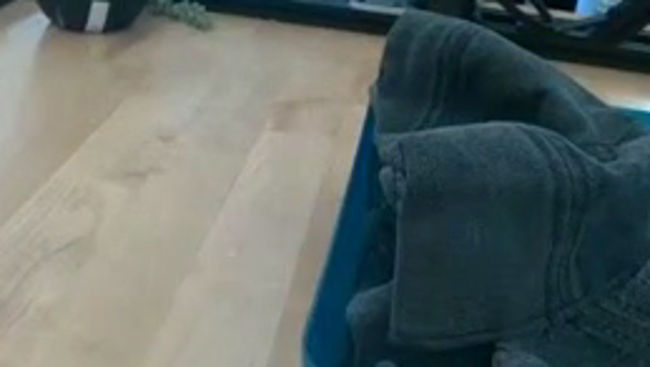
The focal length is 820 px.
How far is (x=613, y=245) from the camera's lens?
0.771 ft

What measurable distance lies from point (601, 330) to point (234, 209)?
0.23m

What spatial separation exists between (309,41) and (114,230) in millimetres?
330

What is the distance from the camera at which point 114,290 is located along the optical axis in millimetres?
359

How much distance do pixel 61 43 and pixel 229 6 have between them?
6.82 inches

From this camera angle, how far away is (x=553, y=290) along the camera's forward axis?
231 mm

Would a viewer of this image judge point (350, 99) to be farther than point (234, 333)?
Yes

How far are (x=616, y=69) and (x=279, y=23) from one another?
0.30 m

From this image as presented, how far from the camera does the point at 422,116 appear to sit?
326mm

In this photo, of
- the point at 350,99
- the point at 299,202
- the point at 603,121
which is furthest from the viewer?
the point at 350,99

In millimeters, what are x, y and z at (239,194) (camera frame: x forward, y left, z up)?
(444, 45, -7)

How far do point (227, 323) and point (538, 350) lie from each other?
0.15 meters

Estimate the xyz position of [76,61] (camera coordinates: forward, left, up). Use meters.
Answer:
(0.594, 0.175, 0.086)

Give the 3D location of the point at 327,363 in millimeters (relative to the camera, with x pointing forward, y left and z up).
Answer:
(238, -1, -53)

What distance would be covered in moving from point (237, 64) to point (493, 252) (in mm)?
425

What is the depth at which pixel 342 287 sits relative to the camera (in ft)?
0.85

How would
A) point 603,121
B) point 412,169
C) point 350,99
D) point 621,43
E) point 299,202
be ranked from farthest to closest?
1. point 621,43
2. point 350,99
3. point 299,202
4. point 603,121
5. point 412,169

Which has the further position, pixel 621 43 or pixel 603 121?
pixel 621 43

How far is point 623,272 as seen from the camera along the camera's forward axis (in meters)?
0.24

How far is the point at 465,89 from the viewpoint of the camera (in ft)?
1.07

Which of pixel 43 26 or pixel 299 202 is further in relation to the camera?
pixel 43 26

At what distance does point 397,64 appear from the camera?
0.35 m

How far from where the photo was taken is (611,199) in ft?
0.77
